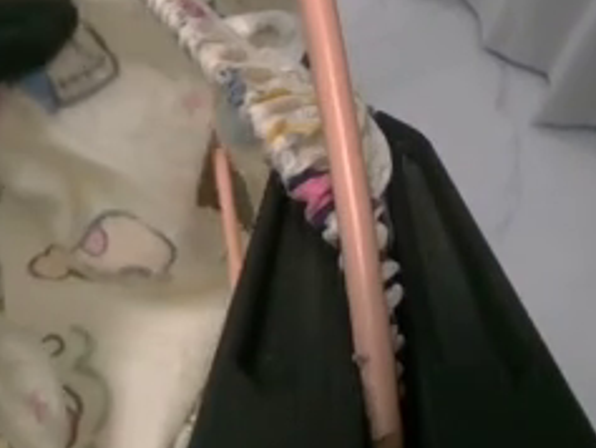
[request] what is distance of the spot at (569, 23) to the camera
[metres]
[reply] 1.45
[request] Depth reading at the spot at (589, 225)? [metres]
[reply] 1.42
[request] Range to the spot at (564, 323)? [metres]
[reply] 1.32
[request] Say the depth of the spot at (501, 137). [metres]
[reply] 1.49
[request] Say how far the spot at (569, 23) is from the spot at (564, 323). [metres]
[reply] 0.54
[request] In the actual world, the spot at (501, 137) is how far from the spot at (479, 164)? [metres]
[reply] 0.08
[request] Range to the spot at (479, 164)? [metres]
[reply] 1.45
